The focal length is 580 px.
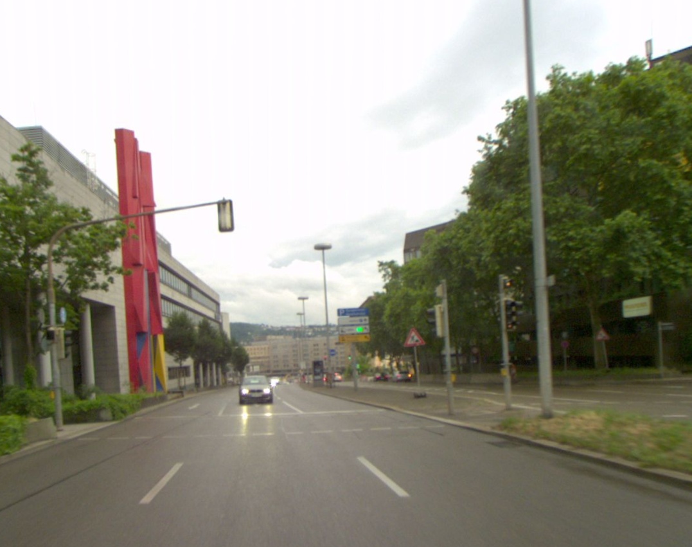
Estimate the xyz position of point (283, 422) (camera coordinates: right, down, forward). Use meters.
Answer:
(-1.98, 4.56, 17.33)

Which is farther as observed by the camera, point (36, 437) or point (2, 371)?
point (2, 371)

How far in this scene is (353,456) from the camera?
1054cm

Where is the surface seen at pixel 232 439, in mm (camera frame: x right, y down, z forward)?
(-2751, 3954, 13321)

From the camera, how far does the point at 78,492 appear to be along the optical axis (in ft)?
24.5

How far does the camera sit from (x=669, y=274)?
109 feet

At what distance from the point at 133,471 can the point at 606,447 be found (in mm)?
7648

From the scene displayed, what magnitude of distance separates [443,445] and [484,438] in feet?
3.67

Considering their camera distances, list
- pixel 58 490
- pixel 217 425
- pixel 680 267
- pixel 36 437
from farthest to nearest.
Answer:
pixel 680 267 > pixel 217 425 > pixel 36 437 > pixel 58 490

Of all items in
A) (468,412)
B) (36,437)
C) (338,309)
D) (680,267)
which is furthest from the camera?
(338,309)

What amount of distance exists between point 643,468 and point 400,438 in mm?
5650

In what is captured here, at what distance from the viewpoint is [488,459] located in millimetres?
9586

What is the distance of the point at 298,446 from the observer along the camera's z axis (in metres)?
11.9

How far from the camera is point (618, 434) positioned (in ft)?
35.0

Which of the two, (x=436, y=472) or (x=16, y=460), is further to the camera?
(x=16, y=460)

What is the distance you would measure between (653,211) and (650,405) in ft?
74.4

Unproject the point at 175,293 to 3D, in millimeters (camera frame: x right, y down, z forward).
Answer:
(-20613, 2441, 68127)

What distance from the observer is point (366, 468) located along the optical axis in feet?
29.8

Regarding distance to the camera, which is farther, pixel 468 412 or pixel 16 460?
pixel 468 412

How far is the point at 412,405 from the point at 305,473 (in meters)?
12.8

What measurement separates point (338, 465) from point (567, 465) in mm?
3522

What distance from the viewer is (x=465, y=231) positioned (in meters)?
40.7

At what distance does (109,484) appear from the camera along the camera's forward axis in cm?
814
